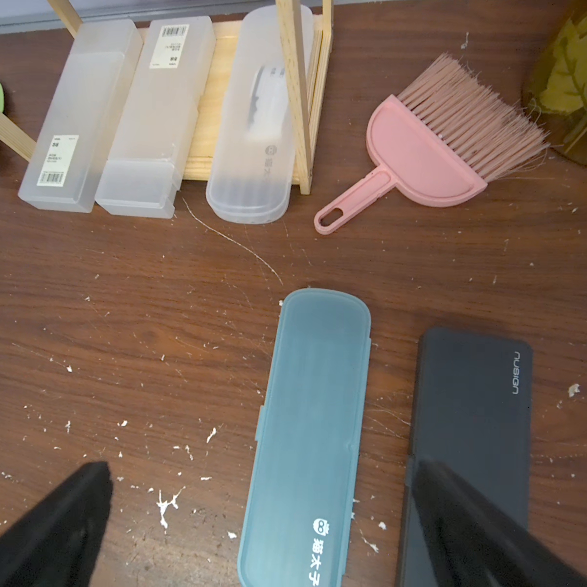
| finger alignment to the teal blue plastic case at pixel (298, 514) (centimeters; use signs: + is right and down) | +3.7, +15.3 |
